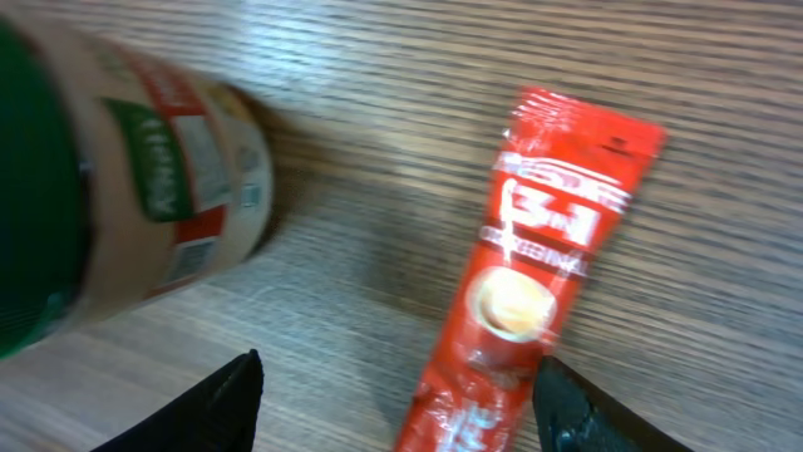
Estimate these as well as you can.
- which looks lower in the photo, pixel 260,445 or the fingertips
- Pixel 260,445 is lower in the photo.
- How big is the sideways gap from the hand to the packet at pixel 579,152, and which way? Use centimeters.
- That's 4.2cm right.
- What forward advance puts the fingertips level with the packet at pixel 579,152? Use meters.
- Roughly 0.022m ahead of the tips.
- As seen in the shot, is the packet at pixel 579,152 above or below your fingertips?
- In the shot, the packet at pixel 579,152 is above the fingertips.
